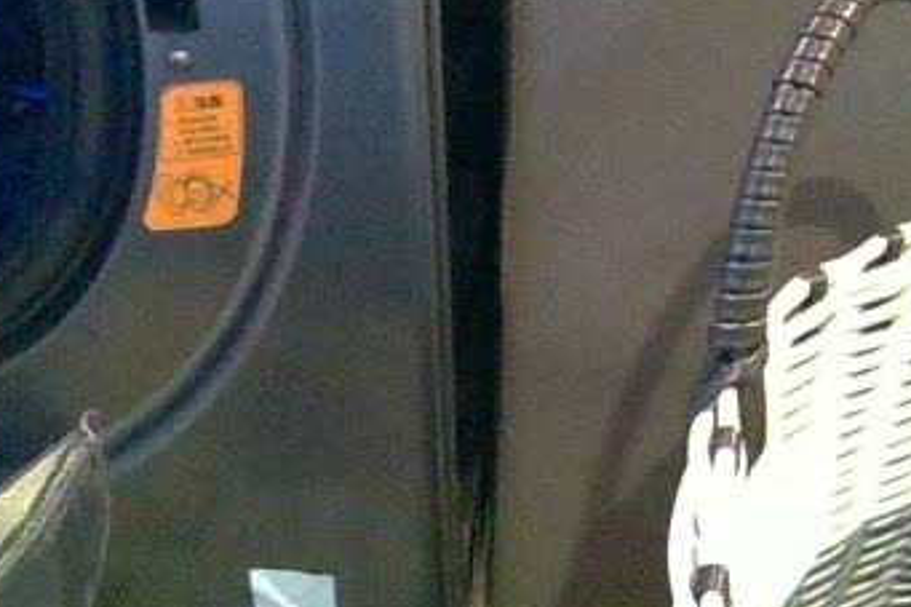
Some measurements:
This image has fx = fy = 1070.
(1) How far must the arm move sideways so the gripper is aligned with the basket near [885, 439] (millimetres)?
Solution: right by 137 millimetres
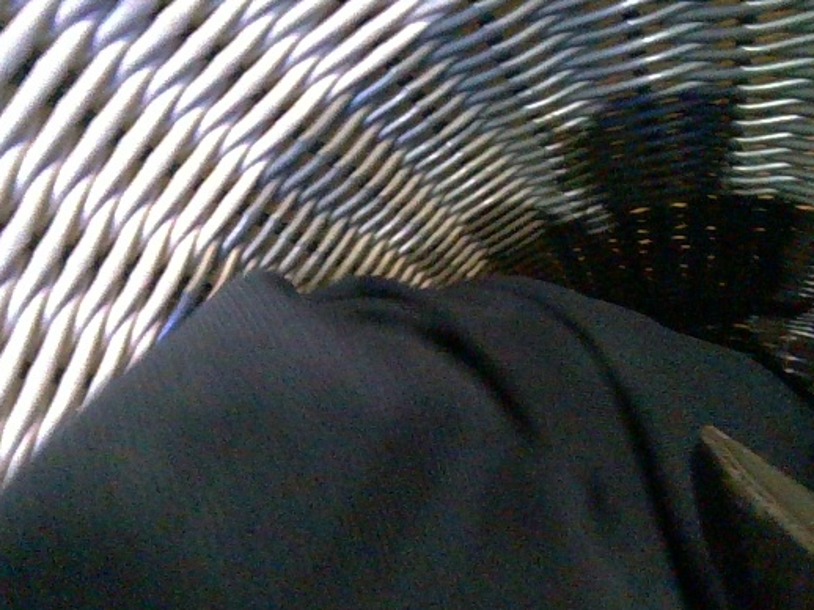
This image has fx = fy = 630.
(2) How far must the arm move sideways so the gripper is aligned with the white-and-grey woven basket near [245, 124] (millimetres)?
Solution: left by 62 millimetres
